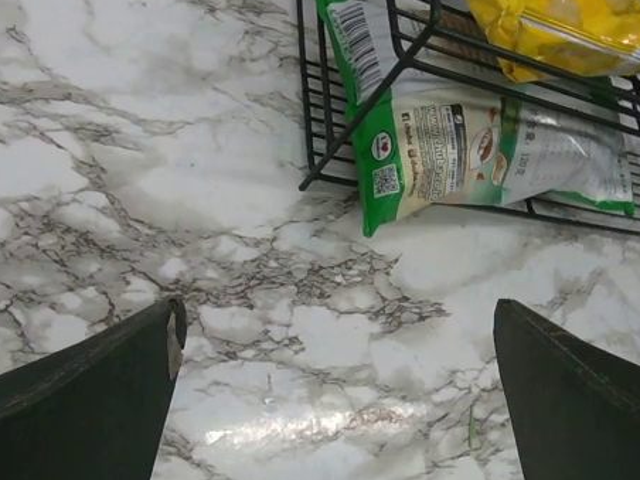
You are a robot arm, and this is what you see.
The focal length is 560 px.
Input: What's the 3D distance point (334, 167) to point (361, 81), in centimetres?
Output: 6.8 centimetres
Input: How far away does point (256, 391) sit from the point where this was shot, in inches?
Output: 13.1 inches
